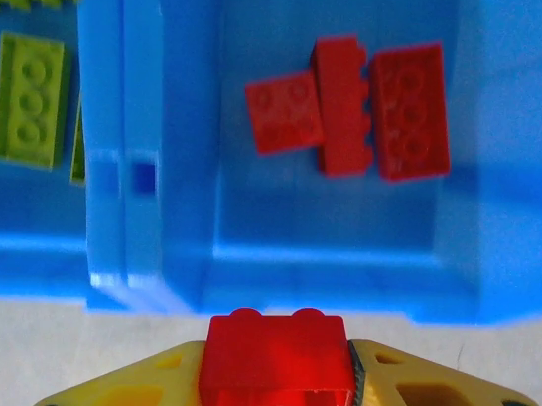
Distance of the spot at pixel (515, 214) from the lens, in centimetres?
It's about 17.0 centimetres away.
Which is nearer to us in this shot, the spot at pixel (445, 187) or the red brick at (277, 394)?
The red brick at (277, 394), I think.
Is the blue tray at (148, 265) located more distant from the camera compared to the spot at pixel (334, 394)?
yes
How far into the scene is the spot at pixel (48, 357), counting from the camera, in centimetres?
The depth is 23.7 centimetres.
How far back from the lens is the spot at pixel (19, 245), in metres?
Maybe 0.220 metres.
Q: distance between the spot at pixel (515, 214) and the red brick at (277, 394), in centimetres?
Close to 14.6 centimetres.
